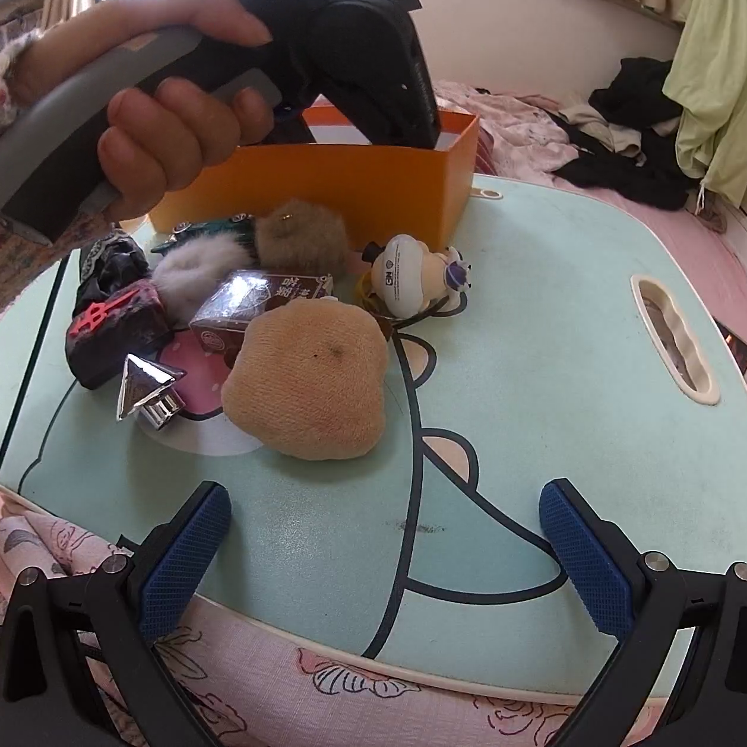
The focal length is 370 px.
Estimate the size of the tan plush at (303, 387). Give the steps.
True span: about 5.3 cm
Endpoints: (301, 458), (307, 299)
Span in pixels = sqrt((307 - 301)^2 + (458 - 299)^2) = 159 px
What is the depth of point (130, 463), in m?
0.12
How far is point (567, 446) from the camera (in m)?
0.13
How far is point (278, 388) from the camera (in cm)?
10.6
